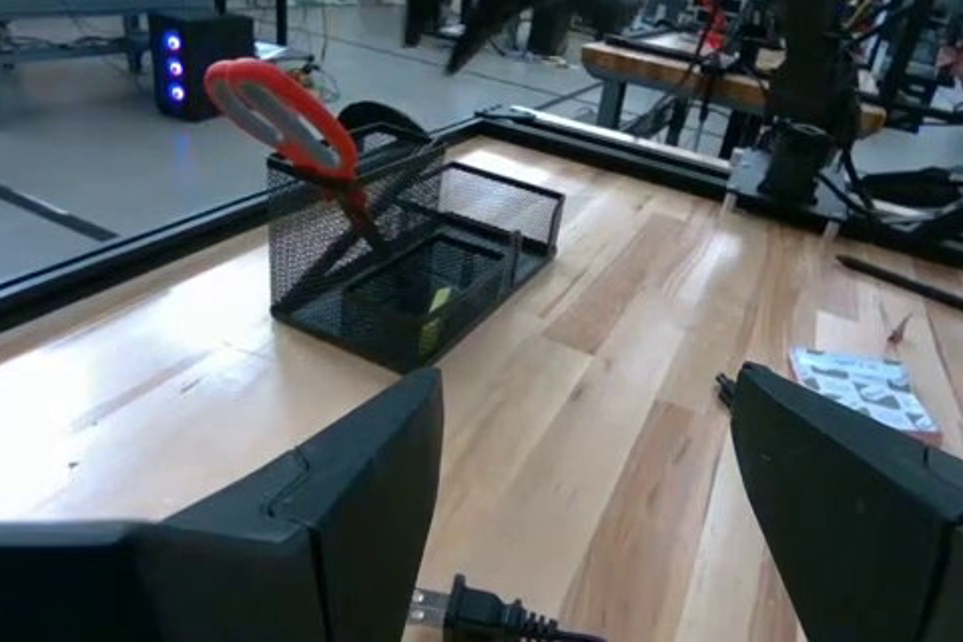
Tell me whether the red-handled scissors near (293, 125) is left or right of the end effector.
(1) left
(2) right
(1) left

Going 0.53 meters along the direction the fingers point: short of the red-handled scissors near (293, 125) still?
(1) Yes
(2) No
(2) No

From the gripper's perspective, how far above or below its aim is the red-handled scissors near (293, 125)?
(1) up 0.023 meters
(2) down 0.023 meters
(1) up 0.023 meters

